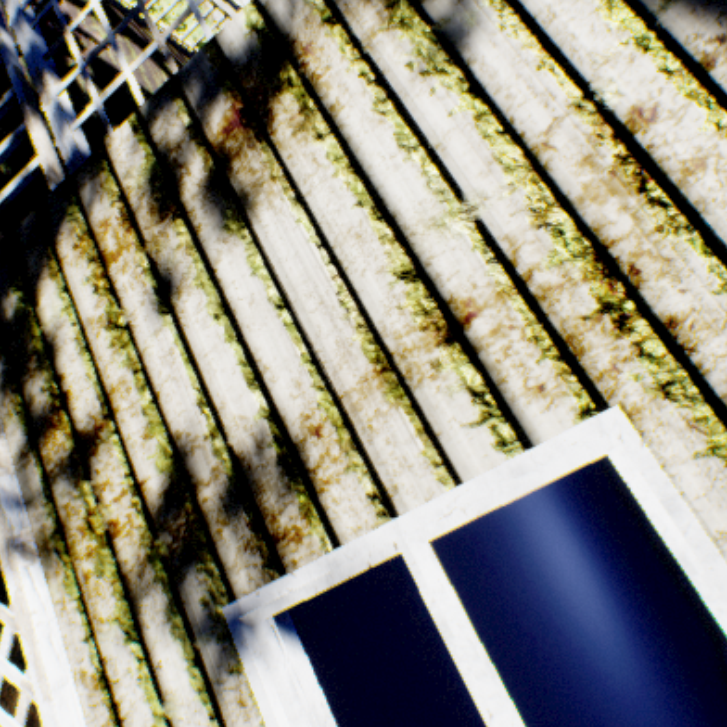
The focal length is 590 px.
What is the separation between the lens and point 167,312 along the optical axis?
2486mm

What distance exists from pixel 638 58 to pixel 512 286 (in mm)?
787

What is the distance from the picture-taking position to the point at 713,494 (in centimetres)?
174

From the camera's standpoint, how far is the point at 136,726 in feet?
8.36

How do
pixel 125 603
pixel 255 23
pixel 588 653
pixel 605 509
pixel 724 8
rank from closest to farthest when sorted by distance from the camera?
pixel 724 8 → pixel 255 23 → pixel 125 603 → pixel 588 653 → pixel 605 509

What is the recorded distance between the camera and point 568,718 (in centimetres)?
724

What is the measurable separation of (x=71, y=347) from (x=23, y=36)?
73.7 inches

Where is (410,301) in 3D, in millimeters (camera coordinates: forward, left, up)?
(2057, -157, 227)

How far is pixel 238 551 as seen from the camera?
235 cm

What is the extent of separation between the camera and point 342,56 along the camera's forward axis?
2.14m

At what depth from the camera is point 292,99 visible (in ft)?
7.32

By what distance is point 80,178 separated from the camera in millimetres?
2706

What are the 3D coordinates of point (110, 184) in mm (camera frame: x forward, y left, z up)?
(2627, 1200, 850)

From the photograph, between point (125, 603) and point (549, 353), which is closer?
point (549, 353)

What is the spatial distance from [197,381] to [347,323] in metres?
0.71

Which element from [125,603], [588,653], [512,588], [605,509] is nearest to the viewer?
[125,603]

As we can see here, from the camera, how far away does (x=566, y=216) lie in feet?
6.07

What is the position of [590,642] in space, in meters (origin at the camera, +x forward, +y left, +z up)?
(9.34, -3.14, -3.80)

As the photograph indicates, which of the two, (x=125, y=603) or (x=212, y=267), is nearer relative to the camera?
(x=212, y=267)

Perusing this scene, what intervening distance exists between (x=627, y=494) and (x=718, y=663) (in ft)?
15.3

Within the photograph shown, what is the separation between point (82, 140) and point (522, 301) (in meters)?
2.40

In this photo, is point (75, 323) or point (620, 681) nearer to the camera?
point (75, 323)

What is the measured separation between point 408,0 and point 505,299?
3.81ft
